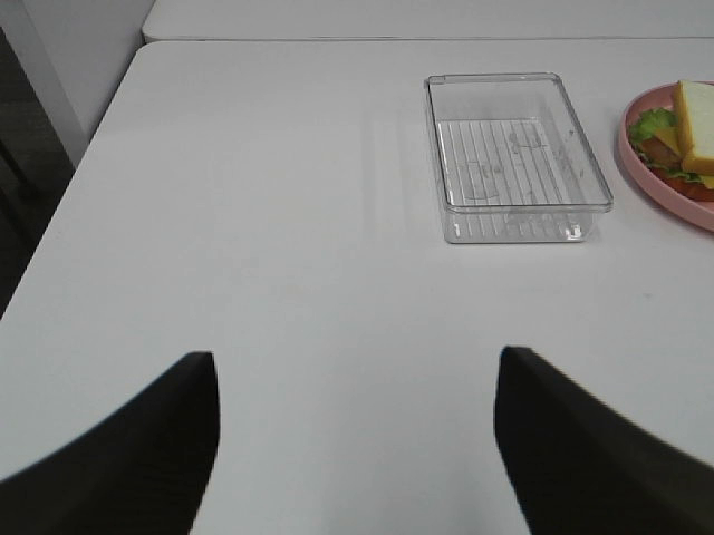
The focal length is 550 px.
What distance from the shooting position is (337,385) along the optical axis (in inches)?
15.27

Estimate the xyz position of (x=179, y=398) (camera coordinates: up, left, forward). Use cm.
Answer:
(-2.7, 3.0, 9.6)

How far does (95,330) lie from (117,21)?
40.9 cm

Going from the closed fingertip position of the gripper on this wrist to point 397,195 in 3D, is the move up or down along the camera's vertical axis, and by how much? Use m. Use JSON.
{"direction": "up", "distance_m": 0.076}

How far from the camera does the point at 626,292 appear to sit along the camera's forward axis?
1.447 ft

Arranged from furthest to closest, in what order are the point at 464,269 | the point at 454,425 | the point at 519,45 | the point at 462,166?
the point at 519,45 → the point at 462,166 → the point at 464,269 → the point at 454,425

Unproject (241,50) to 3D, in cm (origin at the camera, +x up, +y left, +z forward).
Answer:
(23.6, 13.9, 67.9)

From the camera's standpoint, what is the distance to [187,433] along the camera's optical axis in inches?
3.95

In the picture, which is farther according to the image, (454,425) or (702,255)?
(702,255)

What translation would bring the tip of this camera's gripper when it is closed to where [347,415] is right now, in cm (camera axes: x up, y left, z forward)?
(-8.5, 0.5, 25.3)

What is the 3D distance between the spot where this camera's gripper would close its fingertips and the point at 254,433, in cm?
27.0

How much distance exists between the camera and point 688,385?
0.388 metres

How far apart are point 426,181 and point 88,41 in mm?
387

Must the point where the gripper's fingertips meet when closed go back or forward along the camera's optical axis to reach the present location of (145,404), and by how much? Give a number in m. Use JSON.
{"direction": "back", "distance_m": 0.028}

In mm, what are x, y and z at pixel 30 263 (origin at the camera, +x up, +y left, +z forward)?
(-17, 268, 460)

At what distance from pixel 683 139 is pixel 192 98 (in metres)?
0.492

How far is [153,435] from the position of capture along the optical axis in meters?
0.085

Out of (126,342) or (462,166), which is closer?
(126,342)

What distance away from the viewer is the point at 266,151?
21.84 inches

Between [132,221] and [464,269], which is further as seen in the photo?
[132,221]

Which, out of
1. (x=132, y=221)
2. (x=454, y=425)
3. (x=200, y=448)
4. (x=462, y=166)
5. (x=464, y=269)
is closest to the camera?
(x=200, y=448)

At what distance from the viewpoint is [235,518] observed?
332 millimetres

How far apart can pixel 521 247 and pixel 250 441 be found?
0.269 meters

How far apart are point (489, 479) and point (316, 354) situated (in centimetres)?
14.2

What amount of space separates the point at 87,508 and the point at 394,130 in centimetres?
53.7

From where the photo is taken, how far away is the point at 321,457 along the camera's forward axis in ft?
1.165

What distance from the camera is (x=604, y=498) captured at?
0.075 metres
